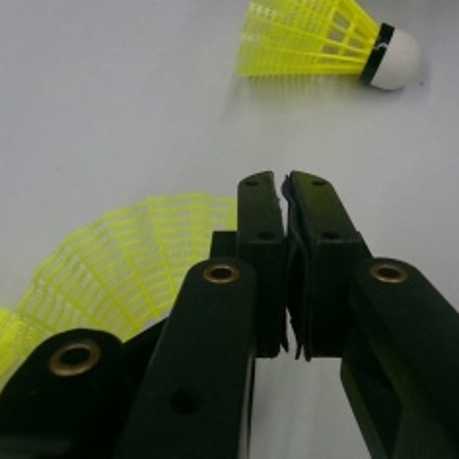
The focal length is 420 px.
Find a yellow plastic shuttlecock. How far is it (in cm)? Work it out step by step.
Position in the image: (312, 35)
Edges: (244, 29), (416, 45)
Apparent size = √((416 − 244)² + (45 − 29)²) = 173 px
True size ≈ 7.8 cm
Distance = focal length × true size / apparent size = 420 × 7.8 / 173 = 18.9 cm
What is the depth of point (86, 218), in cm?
20.2
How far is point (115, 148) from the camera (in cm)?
21.8
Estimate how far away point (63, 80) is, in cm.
24.6
